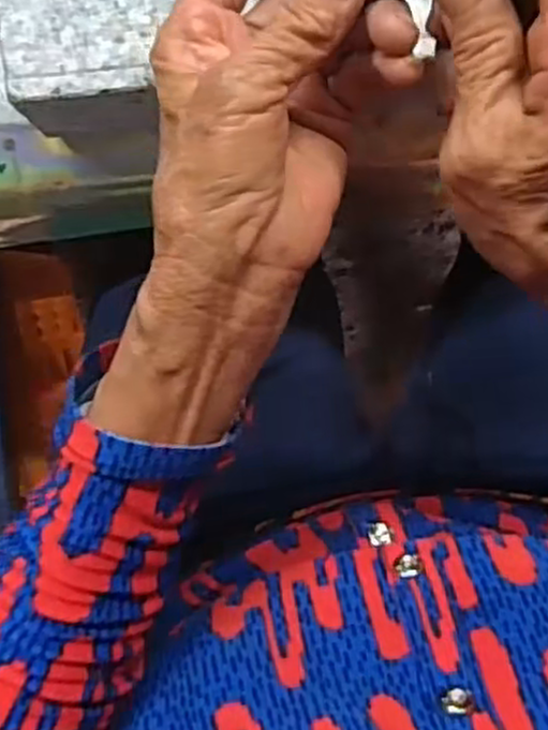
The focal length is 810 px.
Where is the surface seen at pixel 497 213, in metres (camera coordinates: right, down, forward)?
(0.065, -0.044, 0.223)

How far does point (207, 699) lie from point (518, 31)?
245mm

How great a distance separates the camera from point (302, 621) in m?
0.327

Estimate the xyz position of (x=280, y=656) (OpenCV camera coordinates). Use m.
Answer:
(0.004, 0.103, 0.312)

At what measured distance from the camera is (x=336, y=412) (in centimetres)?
43.8

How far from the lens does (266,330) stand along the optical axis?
258 mm

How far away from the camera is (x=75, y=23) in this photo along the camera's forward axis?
28.7 centimetres

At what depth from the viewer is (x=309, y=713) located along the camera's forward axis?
28.5 centimetres

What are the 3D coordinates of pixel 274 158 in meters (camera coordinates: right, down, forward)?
(0.000, -0.060, 0.228)

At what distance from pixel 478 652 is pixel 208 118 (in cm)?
21.0

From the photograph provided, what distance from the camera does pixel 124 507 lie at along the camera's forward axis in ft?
0.897

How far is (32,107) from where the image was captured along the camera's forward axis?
0.337 meters

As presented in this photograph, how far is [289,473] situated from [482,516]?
0.314 ft

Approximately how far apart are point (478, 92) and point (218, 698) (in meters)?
0.223

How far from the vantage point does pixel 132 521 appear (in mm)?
277

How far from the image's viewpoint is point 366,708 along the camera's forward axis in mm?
286
